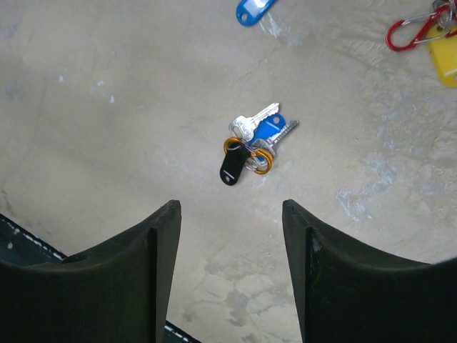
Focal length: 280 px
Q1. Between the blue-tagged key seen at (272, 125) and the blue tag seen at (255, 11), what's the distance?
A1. 9.9 centimeters

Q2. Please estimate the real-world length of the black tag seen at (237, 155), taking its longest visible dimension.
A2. 4.4 centimeters

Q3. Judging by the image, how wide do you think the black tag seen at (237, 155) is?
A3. 2.0 centimeters

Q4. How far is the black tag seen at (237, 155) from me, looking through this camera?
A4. 26.8 centimeters

